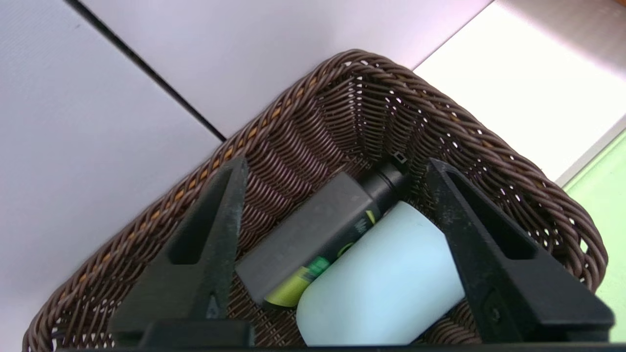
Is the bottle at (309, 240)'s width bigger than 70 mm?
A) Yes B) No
B)

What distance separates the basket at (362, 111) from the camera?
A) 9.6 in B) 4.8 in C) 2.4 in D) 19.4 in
A)

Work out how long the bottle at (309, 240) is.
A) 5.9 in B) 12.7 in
A)

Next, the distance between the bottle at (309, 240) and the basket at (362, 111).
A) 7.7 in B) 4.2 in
B)

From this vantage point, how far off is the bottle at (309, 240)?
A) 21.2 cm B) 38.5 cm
A)

